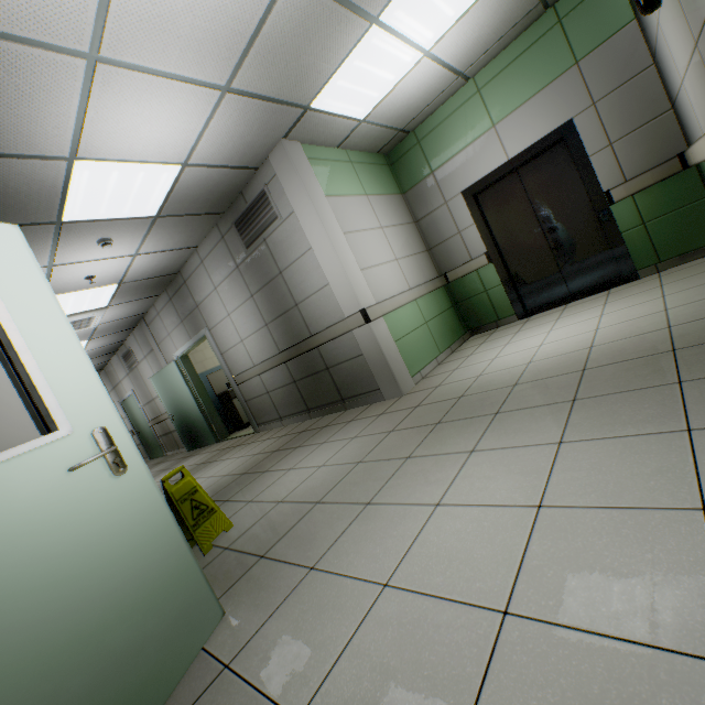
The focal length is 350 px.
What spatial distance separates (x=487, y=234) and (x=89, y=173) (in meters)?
4.82

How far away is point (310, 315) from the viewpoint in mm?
4766

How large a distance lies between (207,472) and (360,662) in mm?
4775

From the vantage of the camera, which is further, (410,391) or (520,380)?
(410,391)

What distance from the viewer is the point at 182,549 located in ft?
5.35

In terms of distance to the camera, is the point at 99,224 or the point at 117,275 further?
the point at 117,275

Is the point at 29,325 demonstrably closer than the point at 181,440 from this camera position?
Yes

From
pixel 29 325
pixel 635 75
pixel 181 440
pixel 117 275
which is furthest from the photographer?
pixel 181 440

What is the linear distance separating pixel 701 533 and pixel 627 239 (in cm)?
444

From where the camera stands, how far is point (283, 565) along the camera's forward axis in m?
1.91

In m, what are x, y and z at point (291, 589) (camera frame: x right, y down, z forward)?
(-0.29, 1.13, 1.68)

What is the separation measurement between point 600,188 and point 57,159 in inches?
221

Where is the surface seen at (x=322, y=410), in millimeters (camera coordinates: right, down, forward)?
(-453, 865, 5273)

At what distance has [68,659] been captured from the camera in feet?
3.76

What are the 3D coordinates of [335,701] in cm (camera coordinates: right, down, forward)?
(-5, 106, 107)

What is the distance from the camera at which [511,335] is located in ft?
15.2

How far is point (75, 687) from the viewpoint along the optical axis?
3.71ft

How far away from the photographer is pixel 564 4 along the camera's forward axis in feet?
13.0

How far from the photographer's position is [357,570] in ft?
5.24

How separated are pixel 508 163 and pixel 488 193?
1.53 ft

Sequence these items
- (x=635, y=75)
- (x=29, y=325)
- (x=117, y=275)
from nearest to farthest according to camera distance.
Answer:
(x=29, y=325)
(x=635, y=75)
(x=117, y=275)

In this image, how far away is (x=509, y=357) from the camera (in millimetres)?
3713

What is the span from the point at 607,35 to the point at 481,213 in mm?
2135
